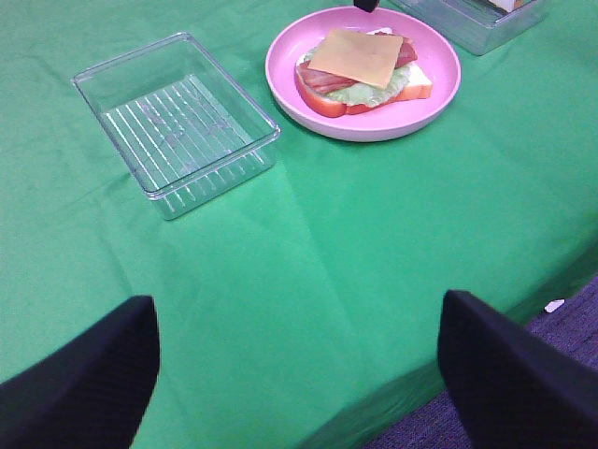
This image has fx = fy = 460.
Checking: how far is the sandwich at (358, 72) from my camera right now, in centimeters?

49.3 cm

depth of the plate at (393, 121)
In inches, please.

19.2 in

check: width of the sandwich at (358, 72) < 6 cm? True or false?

false

